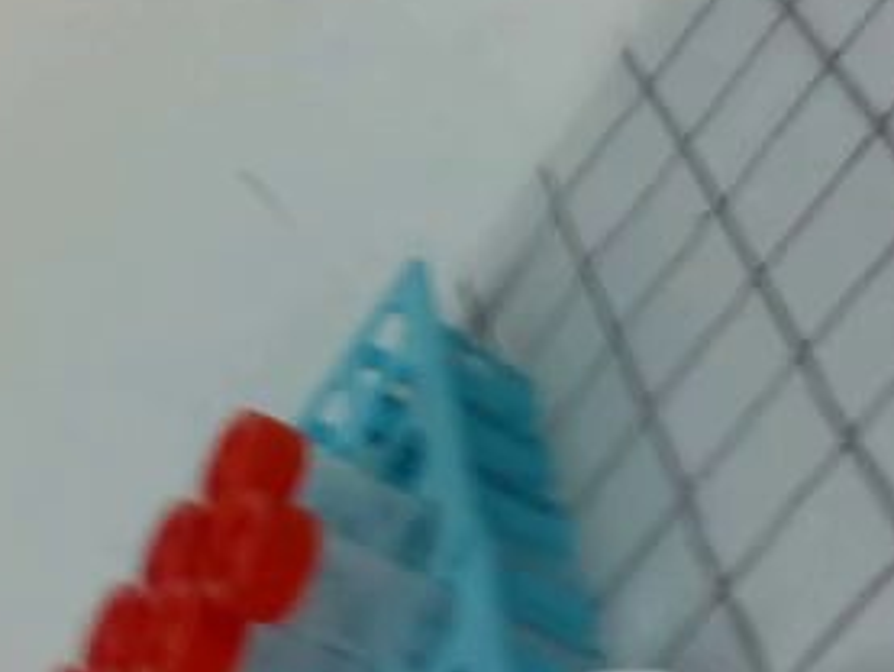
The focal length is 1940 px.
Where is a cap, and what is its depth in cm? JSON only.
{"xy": [263, 457], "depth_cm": 46.8}
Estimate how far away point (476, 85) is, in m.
0.628
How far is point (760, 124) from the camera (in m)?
0.534
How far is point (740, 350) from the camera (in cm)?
49.5
